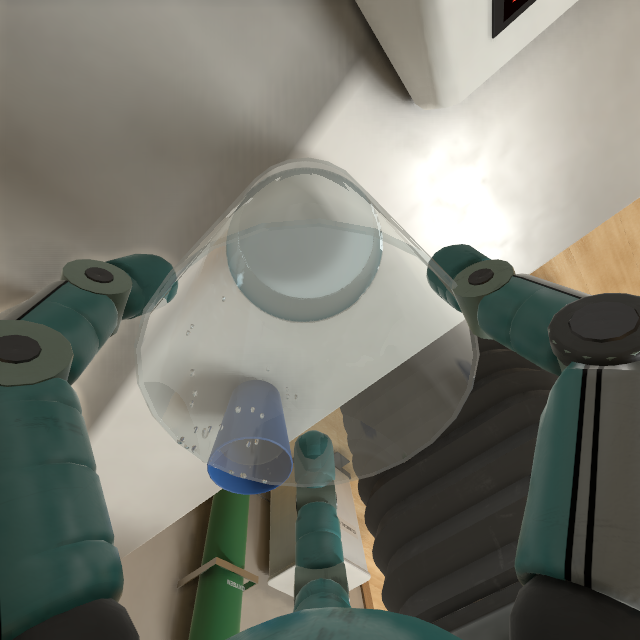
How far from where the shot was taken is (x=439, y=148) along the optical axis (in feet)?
0.841

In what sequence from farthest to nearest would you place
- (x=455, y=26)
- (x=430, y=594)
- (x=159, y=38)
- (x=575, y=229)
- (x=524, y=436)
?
(x=524, y=436) > (x=430, y=594) > (x=575, y=229) > (x=159, y=38) > (x=455, y=26)

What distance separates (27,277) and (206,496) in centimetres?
28.7

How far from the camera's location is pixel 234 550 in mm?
1161

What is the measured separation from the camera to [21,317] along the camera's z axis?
0.072 metres

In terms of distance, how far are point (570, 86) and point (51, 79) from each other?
13.25 inches

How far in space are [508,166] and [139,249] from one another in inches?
11.18

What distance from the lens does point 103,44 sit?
8.26 inches

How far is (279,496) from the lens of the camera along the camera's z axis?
1.586 metres

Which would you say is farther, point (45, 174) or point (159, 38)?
point (45, 174)

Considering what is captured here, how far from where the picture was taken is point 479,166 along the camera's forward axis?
0.870ft

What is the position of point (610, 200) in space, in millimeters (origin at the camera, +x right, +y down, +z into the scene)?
(235, -97, 289)

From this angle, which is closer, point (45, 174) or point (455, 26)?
point (455, 26)

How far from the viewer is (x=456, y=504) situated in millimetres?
363

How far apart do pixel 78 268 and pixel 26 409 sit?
4.8 centimetres

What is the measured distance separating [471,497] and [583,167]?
311mm

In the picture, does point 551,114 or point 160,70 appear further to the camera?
point 551,114

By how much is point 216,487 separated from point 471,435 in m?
0.291

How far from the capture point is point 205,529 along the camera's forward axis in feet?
4.347

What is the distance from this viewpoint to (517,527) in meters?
0.315

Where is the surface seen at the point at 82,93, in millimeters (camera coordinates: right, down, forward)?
(-146, -140, 220)

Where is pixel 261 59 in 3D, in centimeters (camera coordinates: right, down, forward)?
(-3.6, -16.1, 22.1)

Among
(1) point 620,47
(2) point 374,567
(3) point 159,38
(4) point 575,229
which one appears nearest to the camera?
(3) point 159,38
